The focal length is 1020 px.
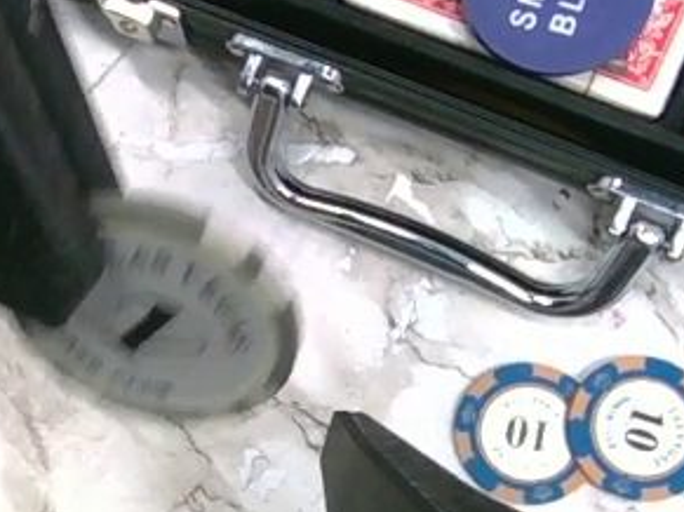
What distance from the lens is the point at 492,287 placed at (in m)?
0.30

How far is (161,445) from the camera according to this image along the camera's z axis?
0.30m

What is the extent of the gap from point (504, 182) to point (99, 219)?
0.21 metres

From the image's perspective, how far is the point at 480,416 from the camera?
0.30 metres

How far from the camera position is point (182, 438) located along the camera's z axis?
0.30m

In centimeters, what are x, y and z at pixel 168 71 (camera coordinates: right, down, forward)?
(-5.5, -5.8, 31.8)

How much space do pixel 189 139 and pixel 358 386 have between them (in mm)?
91

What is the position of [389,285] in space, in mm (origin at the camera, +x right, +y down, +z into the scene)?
(13, 9, 310)

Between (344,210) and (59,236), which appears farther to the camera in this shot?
(344,210)

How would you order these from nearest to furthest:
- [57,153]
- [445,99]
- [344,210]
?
[57,153], [445,99], [344,210]

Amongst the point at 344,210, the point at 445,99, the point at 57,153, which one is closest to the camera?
the point at 57,153

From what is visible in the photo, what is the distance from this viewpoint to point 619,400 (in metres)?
0.30

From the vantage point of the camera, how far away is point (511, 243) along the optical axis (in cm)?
31.3

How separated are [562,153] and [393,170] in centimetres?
5.3

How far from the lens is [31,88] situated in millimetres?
107

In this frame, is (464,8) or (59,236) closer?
(59,236)

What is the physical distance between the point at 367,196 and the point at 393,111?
0.088 ft

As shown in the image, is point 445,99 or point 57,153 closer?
point 57,153

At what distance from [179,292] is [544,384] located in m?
0.20

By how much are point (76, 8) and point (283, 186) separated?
9.0 cm

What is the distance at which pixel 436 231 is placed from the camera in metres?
0.30

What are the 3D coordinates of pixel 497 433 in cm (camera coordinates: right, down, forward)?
(4.3, 5.1, 30.4)

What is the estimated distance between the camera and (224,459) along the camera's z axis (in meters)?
0.30
